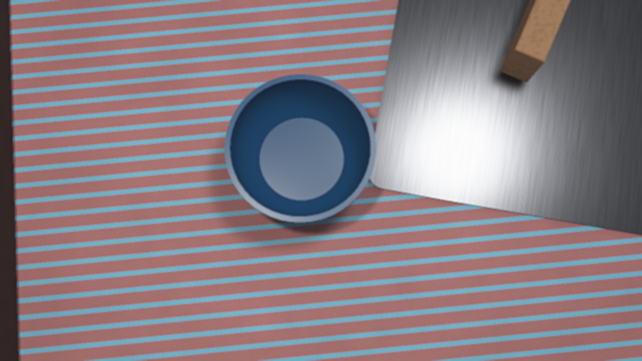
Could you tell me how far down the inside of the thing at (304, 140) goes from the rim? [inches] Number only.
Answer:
1.4
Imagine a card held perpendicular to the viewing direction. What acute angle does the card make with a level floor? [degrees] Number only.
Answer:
10
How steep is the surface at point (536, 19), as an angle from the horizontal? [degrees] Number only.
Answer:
1
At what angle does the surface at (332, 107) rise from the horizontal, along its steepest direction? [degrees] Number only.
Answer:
58
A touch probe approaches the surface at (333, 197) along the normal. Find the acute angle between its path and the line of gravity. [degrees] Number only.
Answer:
51
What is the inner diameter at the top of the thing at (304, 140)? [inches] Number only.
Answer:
3.4
